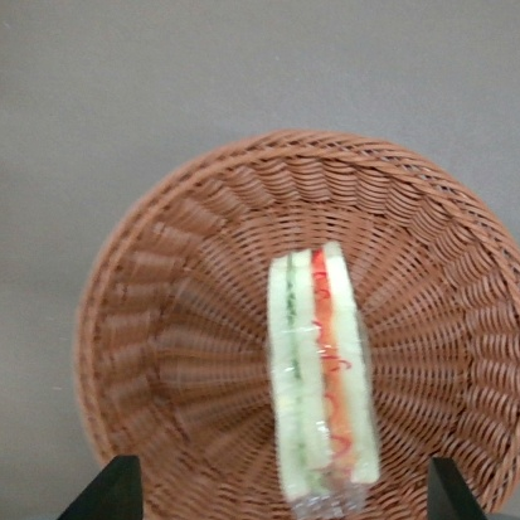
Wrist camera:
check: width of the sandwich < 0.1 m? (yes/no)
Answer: Yes
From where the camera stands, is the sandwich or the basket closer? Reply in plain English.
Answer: It's the sandwich.
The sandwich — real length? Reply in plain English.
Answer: It comes to about 0.156 m.
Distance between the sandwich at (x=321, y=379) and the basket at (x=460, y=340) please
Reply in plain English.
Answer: 0.122 m
